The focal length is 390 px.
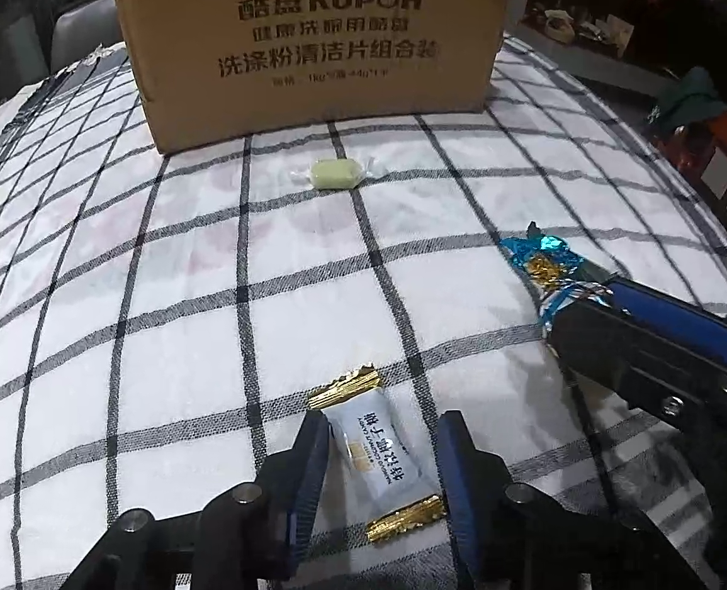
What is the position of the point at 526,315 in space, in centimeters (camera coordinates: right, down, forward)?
(7.1, 0.8, 15.8)

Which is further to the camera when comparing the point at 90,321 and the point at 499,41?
the point at 499,41

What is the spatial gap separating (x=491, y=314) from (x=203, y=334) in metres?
0.121

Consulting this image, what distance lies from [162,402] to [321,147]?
17.1 cm

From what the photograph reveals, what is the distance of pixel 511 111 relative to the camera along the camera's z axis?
0.893 feet

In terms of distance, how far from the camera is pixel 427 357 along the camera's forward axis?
0.480 feet

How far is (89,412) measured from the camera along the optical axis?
0.127 meters

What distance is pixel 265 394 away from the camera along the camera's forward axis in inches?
5.36

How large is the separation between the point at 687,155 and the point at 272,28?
535mm

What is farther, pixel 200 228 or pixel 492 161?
pixel 492 161

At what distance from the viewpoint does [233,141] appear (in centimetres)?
23.3

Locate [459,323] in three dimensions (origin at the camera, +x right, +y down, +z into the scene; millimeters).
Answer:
(39, 12, 155)

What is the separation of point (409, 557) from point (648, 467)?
0.105 metres

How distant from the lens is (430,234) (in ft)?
0.606

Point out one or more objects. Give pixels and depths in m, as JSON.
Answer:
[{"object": "black check", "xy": [136, 272], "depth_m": 0.169}, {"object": "brown cardboard box", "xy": [316, 20], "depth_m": 0.178}]

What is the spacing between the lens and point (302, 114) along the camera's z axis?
0.233 meters

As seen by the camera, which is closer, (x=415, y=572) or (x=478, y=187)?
(x=415, y=572)

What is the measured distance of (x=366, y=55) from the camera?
0.674 feet
